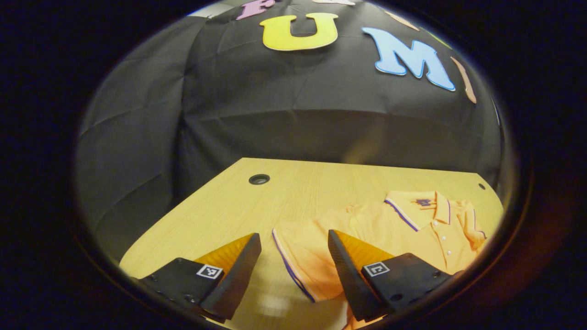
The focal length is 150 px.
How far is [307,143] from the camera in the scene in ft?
1.58

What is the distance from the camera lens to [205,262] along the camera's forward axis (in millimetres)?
71

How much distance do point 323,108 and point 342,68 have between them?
187 mm

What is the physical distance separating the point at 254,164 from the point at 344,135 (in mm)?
313

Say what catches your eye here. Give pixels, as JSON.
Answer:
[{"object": "collar", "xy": [419, 206]}]

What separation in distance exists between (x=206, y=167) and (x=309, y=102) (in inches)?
23.53

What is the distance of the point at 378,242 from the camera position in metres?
0.16

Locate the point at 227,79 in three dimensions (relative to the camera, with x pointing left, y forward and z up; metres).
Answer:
(0.276, 0.460, 0.421)

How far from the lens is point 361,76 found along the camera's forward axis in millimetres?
348

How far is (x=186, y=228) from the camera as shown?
197mm

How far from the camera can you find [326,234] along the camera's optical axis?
7.79 inches

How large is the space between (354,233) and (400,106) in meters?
0.45

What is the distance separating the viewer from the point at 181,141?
626mm

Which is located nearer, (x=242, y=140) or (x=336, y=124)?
(x=336, y=124)

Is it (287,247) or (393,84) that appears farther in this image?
(393,84)

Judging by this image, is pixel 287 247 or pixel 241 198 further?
pixel 241 198

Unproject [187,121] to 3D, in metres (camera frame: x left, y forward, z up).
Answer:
(0.560, 0.585, 0.284)

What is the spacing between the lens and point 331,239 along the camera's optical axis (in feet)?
0.41
